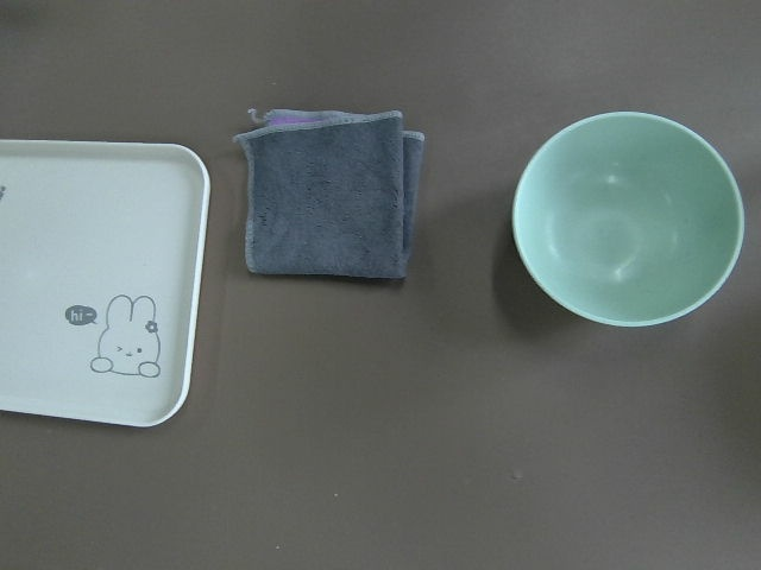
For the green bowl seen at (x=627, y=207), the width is 134 mm.
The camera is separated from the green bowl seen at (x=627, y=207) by 381 mm.
